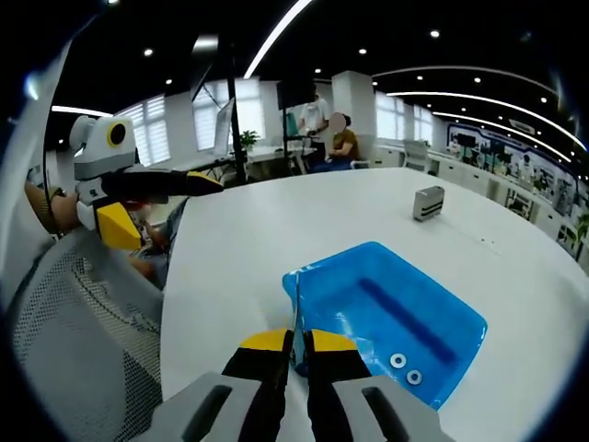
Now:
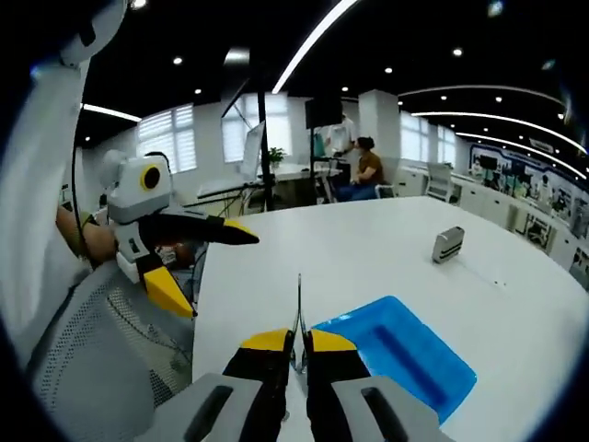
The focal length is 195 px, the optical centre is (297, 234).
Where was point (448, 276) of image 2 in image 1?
[431, 233]
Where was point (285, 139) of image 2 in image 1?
[258, 122]
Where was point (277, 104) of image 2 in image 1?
[249, 89]
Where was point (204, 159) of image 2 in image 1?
[177, 149]
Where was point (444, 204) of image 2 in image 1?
[422, 173]
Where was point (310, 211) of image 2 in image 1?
[285, 182]
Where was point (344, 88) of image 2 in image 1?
[317, 70]
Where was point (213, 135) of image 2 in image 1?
[185, 125]
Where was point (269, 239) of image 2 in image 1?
[244, 208]
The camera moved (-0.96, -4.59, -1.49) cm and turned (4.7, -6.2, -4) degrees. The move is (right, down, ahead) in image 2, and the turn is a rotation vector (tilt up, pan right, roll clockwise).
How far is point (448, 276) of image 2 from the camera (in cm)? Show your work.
In image 1: (431, 233)
Lens distortion: too large to triangulate
Estimated depth ≈ 31.3 cm
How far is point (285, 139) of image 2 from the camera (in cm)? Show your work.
In image 1: (258, 122)
Lens distortion: too large to triangulate
Estimated depth ≈ 391.5 cm
